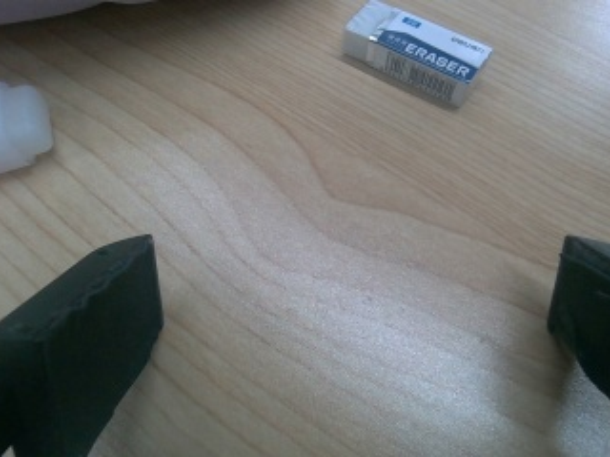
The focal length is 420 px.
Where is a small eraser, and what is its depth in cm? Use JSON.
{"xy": [435, 59], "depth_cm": 12.1}
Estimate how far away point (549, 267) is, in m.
0.104
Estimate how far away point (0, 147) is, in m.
0.107
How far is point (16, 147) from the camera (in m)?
0.109
